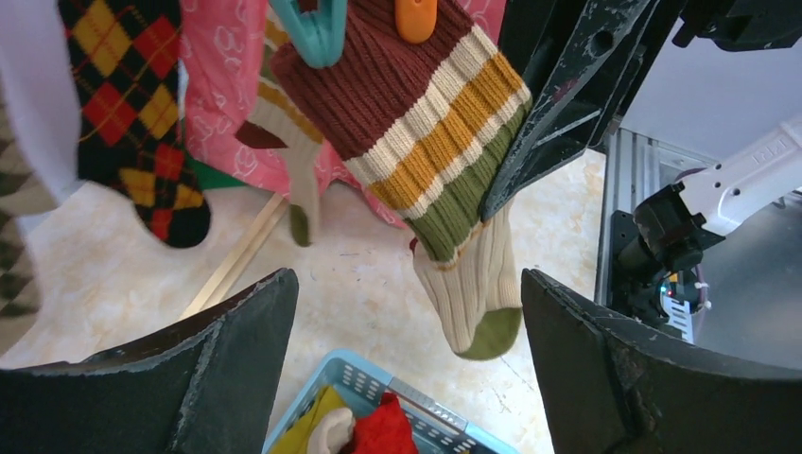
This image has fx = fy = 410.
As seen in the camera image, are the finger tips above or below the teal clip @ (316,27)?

Below.

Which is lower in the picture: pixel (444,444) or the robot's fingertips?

Pixel (444,444).

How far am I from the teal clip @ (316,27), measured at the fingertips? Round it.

3 inches.

